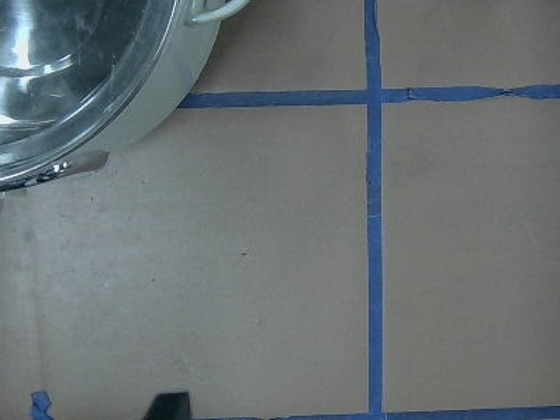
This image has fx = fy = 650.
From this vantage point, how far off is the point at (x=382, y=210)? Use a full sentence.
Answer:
Measured from the camera, the point at (x=382, y=210) is 45.5 centimeters away.
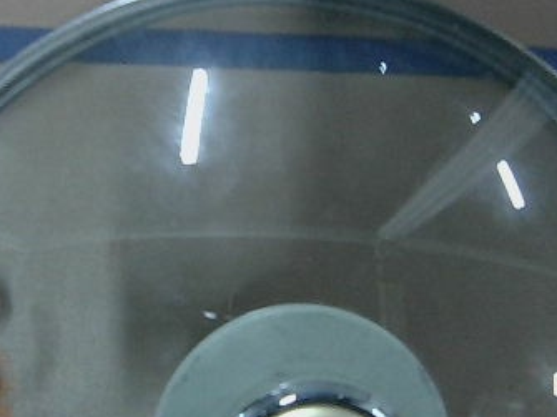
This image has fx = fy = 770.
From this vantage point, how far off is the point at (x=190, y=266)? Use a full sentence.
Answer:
Measured from the camera, the point at (x=190, y=266) is 21.3 centimeters away.
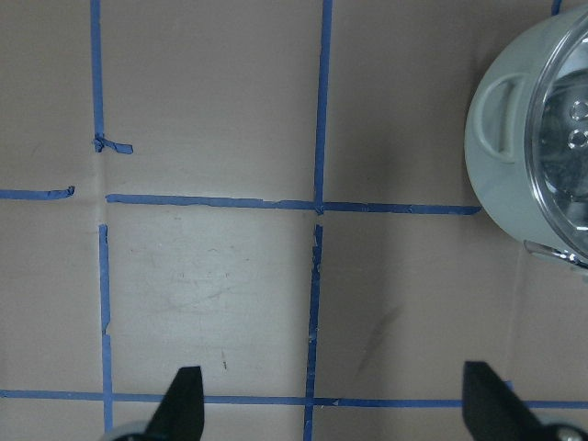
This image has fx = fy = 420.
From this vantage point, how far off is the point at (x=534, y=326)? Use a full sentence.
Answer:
Measured from the camera, the point at (x=534, y=326) is 50.6 centimeters away.
